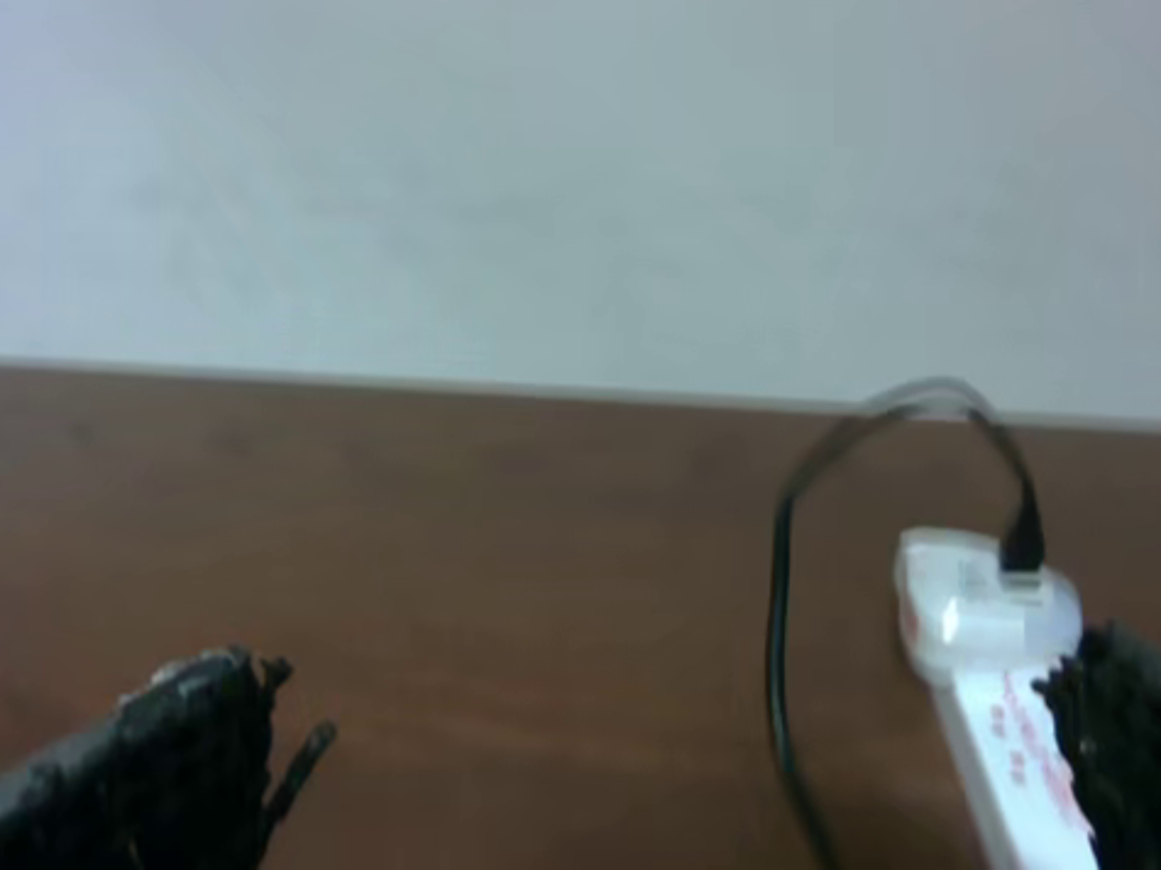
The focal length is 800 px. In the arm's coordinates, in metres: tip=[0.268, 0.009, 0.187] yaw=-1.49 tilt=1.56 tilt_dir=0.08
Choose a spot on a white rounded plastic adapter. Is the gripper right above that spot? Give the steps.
White rounded plastic adapter: pixel (986, 621)
Spot straight below the gripper: below the picture
Gap right in the picture ≈ 0.140 m
Gap up in the picture ≈ 0.191 m
Picture right, in the arm's axes = (cos(yaw), sin(yaw)) = (cos(-1.49), sin(-1.49)) = (0.081, -0.997)
Picture up, in the arm's axes = (-sin(yaw), cos(yaw)) = (0.997, 0.081)
Move = gap right × picture right + gap up × picture up = 0.140 × (0.081, -0.997) + 0.191 × (0.997, 0.081) = (0.202, -0.124) m
New position = tip + move = (0.268, 0.009) + (0.202, -0.124) = (0.470, -0.115) m
Distance to move = √(0.202² + (-0.124)²) = 0.237 m
Lined up (within 0.02 m)? 0.237 ≥ 0.02, so no
